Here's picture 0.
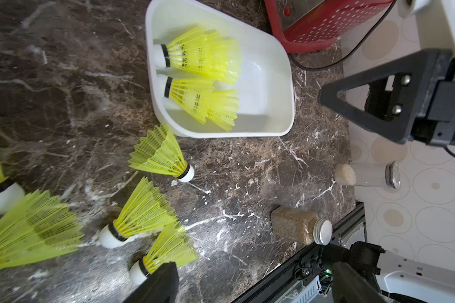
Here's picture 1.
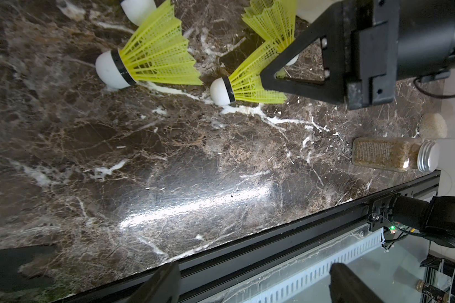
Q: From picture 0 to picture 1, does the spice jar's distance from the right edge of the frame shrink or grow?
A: shrink
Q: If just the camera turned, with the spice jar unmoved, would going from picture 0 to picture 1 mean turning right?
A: no
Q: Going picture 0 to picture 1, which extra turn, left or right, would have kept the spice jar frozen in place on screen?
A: right
